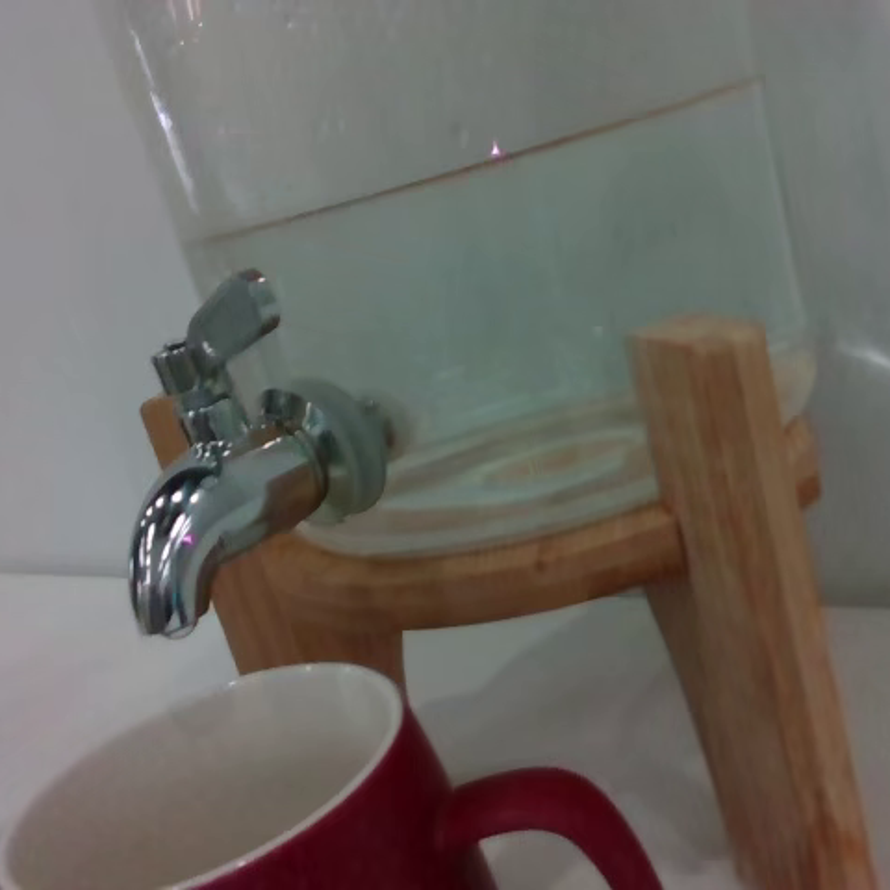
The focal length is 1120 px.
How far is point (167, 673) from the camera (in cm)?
51.2
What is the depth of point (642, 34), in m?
0.233
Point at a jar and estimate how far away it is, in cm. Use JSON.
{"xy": [477, 190], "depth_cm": 23.0}
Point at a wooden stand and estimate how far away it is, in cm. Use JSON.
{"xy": [716, 555], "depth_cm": 22.4}
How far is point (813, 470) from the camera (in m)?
0.252
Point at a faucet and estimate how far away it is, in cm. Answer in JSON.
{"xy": [308, 458], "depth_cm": 24.2}
